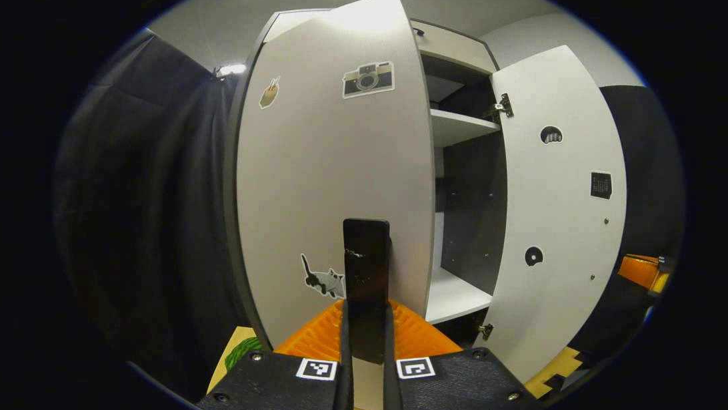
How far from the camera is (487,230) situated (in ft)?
1.282

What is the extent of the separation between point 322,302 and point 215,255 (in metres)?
0.629

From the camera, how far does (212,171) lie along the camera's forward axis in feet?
1.962

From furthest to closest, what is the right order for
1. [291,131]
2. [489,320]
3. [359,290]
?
[489,320] → [291,131] → [359,290]

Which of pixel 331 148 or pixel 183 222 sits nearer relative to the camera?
pixel 331 148

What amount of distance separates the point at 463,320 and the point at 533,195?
382 mm

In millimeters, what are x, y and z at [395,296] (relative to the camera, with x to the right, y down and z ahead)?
(24, 77, 144)

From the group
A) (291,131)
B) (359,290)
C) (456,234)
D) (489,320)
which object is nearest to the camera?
(359,290)

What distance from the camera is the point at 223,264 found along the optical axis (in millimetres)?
596

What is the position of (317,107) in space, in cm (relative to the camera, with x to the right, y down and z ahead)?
(-3.9, -9.4, 16.2)

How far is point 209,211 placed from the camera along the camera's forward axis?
590 mm

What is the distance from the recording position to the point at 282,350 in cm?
7.4

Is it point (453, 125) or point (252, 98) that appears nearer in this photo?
point (252, 98)

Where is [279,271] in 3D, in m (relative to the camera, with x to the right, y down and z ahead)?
(-0.086, 0.077, 0.196)

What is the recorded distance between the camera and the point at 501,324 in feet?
0.968

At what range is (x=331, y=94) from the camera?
0.156m

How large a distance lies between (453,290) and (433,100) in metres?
0.558

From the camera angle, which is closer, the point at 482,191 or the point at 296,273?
the point at 296,273

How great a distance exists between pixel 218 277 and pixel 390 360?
2.488ft

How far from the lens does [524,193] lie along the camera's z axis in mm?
286

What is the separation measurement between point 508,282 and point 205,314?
92.0 centimetres

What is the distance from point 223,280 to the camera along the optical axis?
1.927 feet
